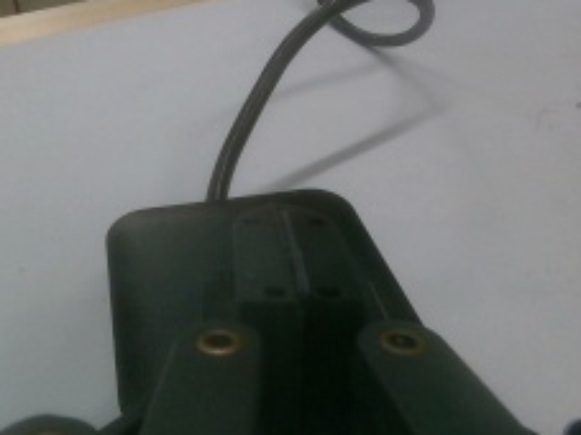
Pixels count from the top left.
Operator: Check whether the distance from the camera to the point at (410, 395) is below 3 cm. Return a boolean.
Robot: false
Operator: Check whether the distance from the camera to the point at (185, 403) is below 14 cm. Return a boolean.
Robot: true
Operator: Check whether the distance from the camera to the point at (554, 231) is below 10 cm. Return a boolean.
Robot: false
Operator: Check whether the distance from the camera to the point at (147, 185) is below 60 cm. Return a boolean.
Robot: true
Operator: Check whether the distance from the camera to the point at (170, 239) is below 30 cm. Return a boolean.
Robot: true
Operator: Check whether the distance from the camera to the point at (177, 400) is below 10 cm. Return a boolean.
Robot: true
